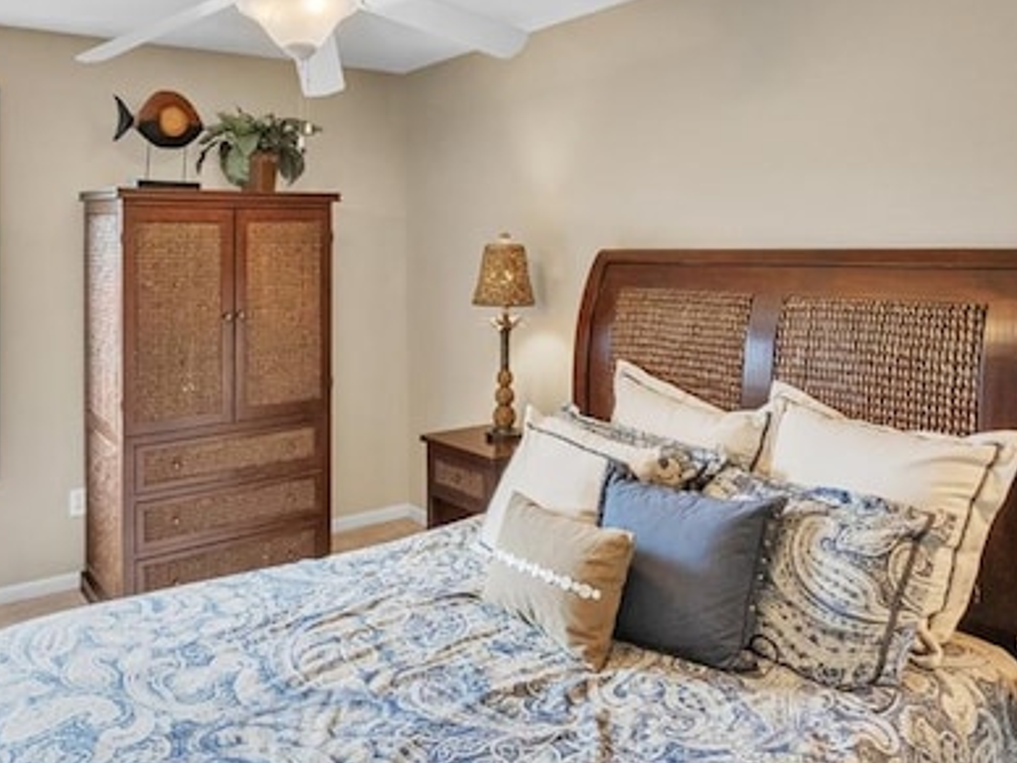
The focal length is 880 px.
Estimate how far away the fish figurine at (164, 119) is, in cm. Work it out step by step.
Edge pixels: (116, 120), (203, 121)
Actual span ≈ 37.9 cm
Apparent span = √((203 − 116)² + (121 − 120)²) = 87 px
Distance from the camera = focal length × actual span ÷ apparent span = 880 × 37.9 ÷ 87 = 383.4 cm
